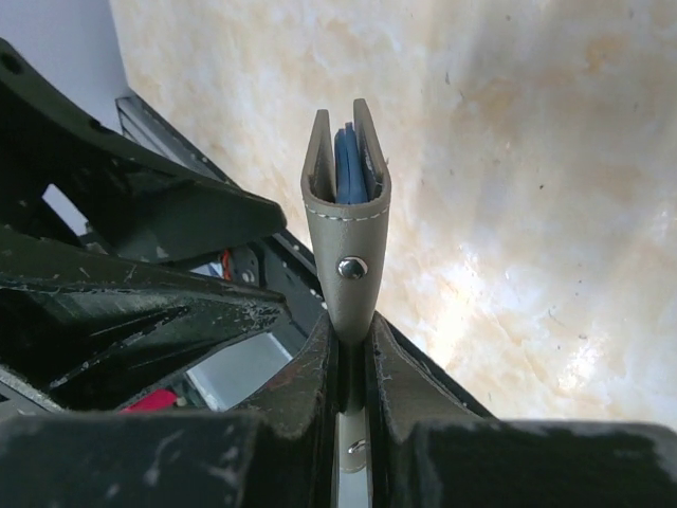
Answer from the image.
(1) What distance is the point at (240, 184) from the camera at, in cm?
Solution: 45.4
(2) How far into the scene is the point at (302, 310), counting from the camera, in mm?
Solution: 438
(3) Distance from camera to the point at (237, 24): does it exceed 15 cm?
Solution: Yes
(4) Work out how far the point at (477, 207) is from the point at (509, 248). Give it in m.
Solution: 0.026
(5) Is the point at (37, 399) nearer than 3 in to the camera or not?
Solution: No
